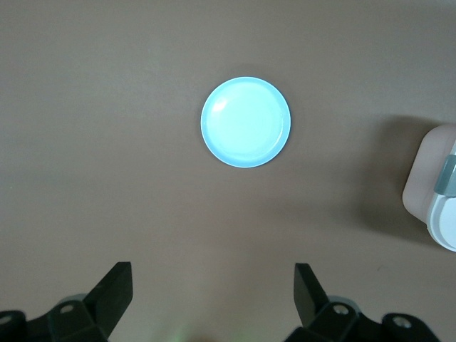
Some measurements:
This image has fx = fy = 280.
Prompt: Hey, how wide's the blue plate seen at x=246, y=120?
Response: Around 18 centimeters.

